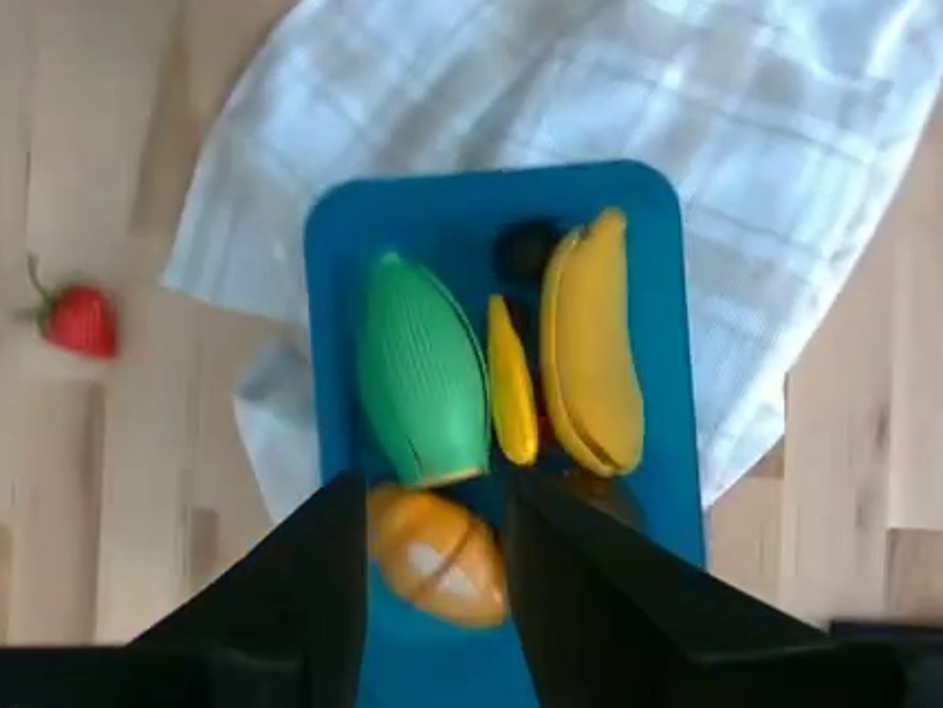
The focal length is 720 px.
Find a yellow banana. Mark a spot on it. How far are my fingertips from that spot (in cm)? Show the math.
Where the fingertips would meet: at (446, 497), depth ≈ 10.9 cm
Yellow banana: at (589, 365), depth ≈ 26.8 cm
Forward = object depth − fingertip depth = 26.8 − 10.9 = 15.9 cm
Right of the fingertips ≈ 6.9 cm
Down from the fingertips ≈ -2.2 cm
Total distance = √(forward² + right² + down²) = √(15.9² + 6.9² + (-2.2)²) = 17.5 cm
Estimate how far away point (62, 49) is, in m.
0.341
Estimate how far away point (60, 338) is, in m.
0.314
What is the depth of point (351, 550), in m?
0.081
